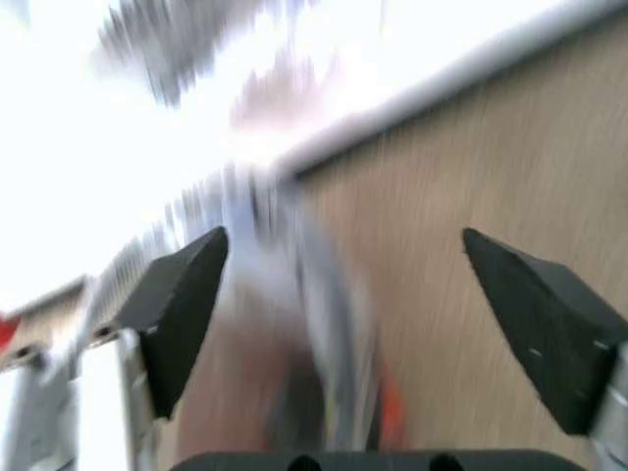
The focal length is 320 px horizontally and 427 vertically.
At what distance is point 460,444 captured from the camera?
0.340 metres

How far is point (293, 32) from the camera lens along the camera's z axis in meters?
0.336

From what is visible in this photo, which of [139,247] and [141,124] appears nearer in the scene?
[139,247]

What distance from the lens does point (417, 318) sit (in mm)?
401

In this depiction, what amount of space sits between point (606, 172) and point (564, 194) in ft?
0.150

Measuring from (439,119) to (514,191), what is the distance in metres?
0.130

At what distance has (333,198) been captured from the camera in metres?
0.526

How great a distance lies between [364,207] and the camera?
49.2cm

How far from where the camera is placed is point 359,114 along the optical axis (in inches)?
17.92

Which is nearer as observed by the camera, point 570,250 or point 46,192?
point 570,250

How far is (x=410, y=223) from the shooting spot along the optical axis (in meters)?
0.451

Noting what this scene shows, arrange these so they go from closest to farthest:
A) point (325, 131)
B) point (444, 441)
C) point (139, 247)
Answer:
1. point (139, 247)
2. point (444, 441)
3. point (325, 131)

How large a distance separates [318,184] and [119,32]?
12.04 inches

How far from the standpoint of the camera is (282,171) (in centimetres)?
51.3

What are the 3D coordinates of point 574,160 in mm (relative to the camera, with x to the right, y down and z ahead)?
(321, -71, 385)

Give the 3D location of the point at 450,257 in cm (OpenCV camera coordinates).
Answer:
(18.0, 1.9, 41.1)

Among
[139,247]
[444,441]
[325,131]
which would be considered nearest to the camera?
[139,247]

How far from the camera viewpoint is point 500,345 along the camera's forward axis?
0.353 meters

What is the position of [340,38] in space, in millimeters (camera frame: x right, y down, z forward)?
(31, -160, 341)

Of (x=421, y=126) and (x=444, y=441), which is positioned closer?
(x=444, y=441)

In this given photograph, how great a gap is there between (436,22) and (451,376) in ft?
1.031

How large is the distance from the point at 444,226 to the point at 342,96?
190 millimetres

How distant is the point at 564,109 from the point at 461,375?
294 mm
